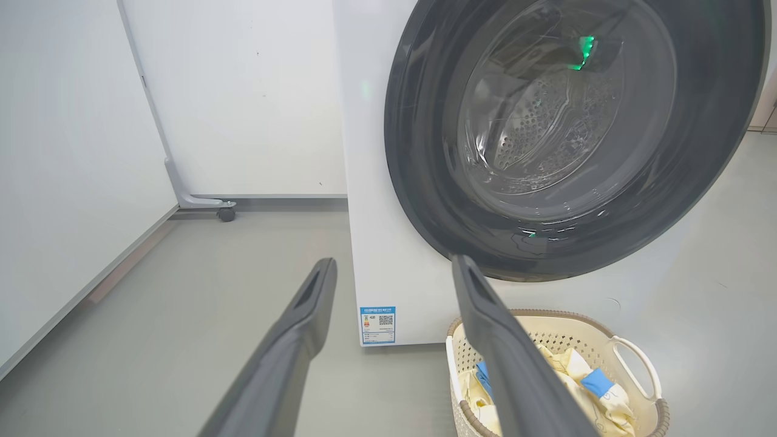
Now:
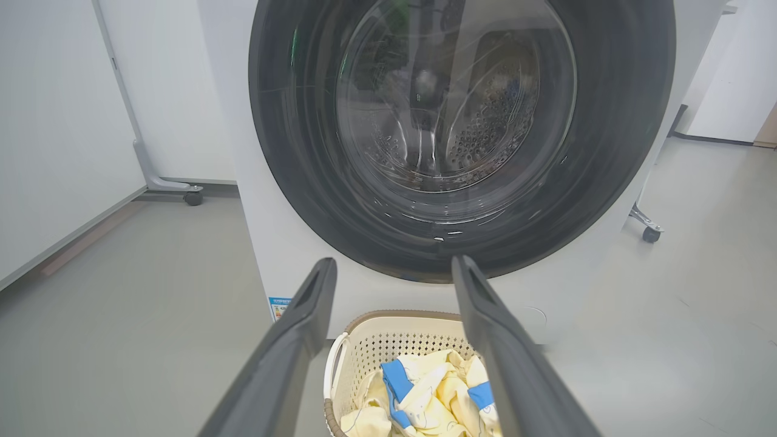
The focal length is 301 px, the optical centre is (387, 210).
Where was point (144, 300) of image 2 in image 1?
[208, 321]
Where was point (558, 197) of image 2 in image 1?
[653, 194]
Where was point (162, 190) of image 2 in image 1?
[194, 208]
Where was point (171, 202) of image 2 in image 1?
[203, 219]
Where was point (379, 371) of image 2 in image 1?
[472, 371]
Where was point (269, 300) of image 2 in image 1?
[360, 310]
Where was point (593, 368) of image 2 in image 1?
[658, 350]
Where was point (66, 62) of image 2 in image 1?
[103, 80]
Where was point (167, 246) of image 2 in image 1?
[213, 264]
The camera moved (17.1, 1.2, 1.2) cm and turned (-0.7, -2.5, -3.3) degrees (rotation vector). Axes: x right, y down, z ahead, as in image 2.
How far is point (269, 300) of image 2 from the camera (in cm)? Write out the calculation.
In image 1: (360, 310)
Lens distortion: small
Corrected for the turn = (360, 310) rotated by (0.7, 2.5, 3.3) degrees = (368, 304)
Shift in x = 368 − 269 = 99 px
Pixels from centre = 368 − 387 = -19 px
Depth = (focal length × move right − pixels from centre × move ahead) / shift = (301 × 17.1 − (-19) × 1.2) / 99 = (5147.1 − (-22.8)) / 99 = 5169.9 / 99 = 52.2 cm
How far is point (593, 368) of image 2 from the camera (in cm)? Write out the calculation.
In image 1: (658, 350)
Lens distortion: too large to triangulate
Estimated depth ≈ 56.9 cm
